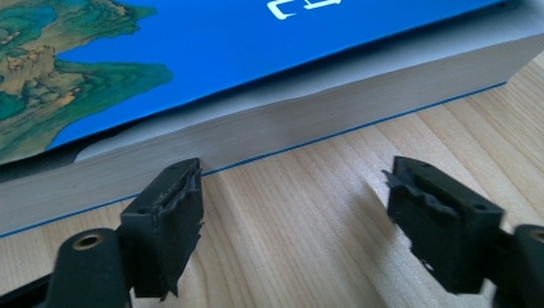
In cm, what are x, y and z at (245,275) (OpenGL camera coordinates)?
(-0.9, -4.2, -9.7)

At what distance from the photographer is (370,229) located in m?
0.104

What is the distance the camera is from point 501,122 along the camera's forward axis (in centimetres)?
12.3

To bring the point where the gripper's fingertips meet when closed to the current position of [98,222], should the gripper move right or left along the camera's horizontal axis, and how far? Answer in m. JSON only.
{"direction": "left", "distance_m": 0.064}

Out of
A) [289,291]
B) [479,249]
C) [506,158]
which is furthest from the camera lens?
[506,158]

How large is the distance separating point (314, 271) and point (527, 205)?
89 millimetres

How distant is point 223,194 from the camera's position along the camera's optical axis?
10.8cm

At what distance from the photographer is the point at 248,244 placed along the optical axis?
0.331ft

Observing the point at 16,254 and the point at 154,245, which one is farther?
the point at 16,254

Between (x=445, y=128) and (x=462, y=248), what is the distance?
76 millimetres

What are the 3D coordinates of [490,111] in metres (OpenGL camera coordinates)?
(0.099, 0.019, -0.125)

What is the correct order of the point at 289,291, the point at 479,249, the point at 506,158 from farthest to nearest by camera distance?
the point at 506,158
the point at 289,291
the point at 479,249

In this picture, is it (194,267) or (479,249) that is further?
(194,267)

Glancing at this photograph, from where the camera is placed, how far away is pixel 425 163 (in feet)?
0.269

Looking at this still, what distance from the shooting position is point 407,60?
3.84 inches

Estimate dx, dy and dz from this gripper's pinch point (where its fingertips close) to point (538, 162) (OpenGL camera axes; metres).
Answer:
(0.103, 0.003, -0.004)

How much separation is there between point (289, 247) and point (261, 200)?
0.020 metres

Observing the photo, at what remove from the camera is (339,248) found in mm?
101

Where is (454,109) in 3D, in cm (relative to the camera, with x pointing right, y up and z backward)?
(8.3, 2.0, -12.5)

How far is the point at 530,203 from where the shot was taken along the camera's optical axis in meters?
0.109

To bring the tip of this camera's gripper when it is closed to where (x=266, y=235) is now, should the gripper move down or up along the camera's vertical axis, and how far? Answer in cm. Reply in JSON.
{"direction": "down", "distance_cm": 2.3}

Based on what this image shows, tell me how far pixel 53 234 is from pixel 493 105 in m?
0.187

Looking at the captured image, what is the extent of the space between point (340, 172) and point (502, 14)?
0.281 ft

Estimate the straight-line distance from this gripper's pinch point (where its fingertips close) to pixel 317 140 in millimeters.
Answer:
17

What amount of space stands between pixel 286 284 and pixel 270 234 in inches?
0.70

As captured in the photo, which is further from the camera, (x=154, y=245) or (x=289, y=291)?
(x=289, y=291)

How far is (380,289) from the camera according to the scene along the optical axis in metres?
0.097
